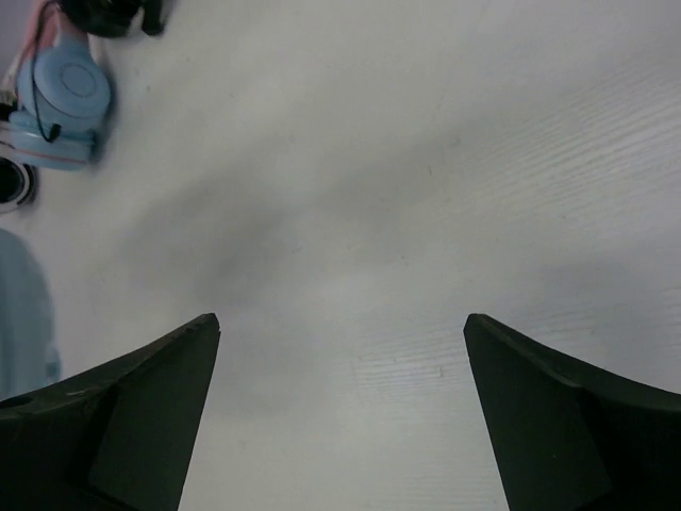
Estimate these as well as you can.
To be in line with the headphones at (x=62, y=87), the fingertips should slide 27.9 centimetres to the left.
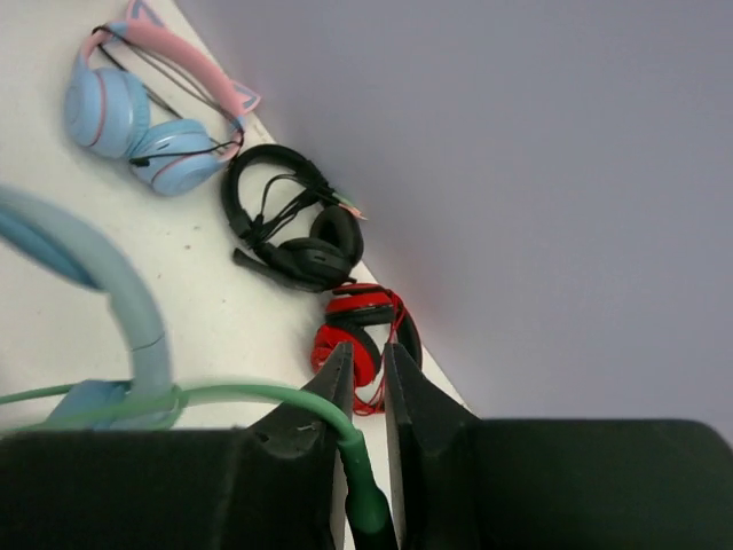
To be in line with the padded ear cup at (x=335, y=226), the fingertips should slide 4.3 centimetres to the left.
